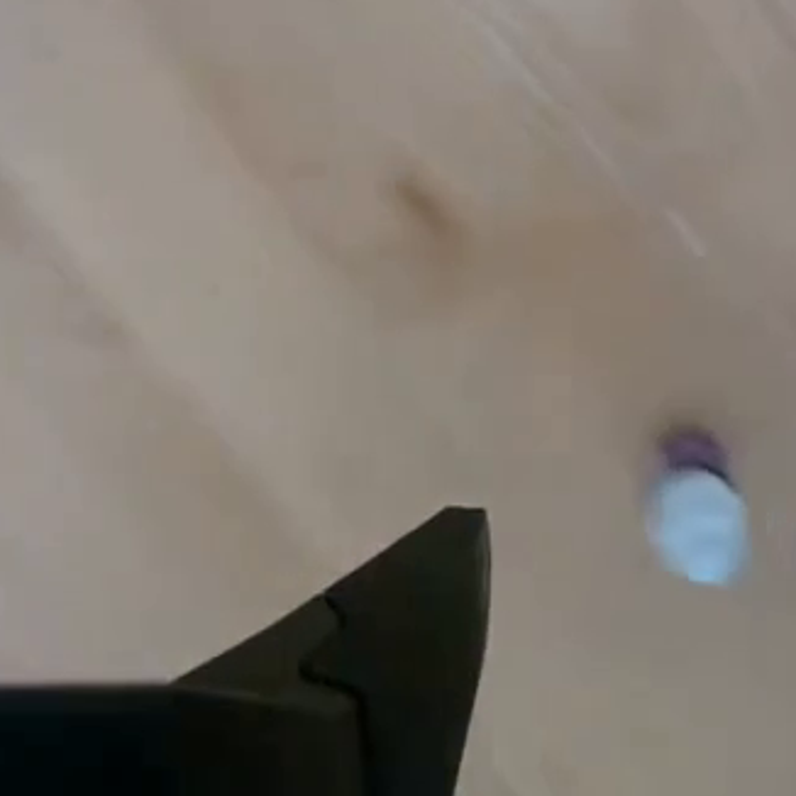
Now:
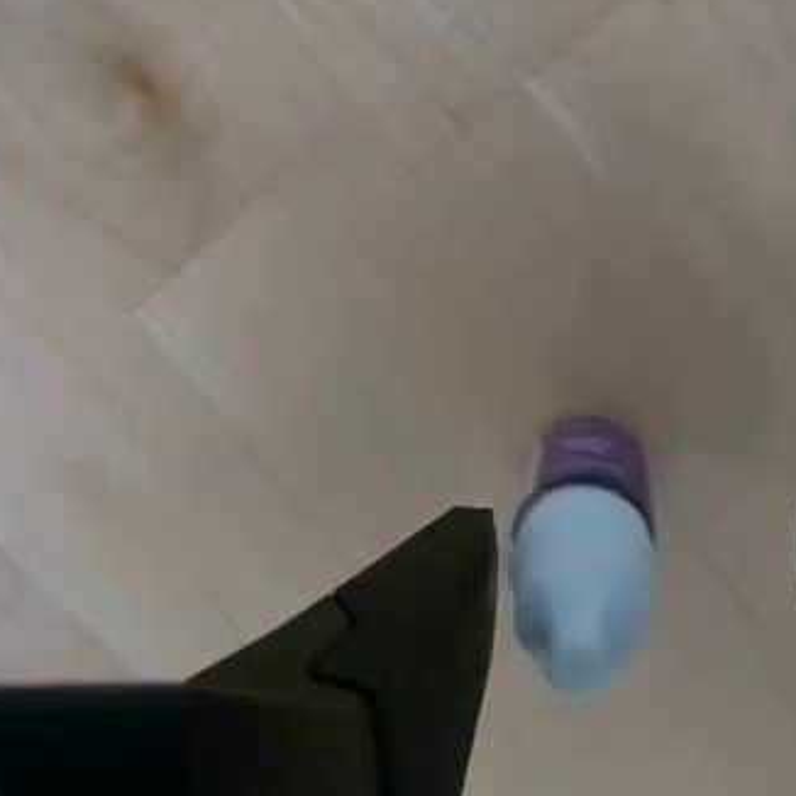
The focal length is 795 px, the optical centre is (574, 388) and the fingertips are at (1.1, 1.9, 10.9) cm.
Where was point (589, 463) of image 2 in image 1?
[695, 455]
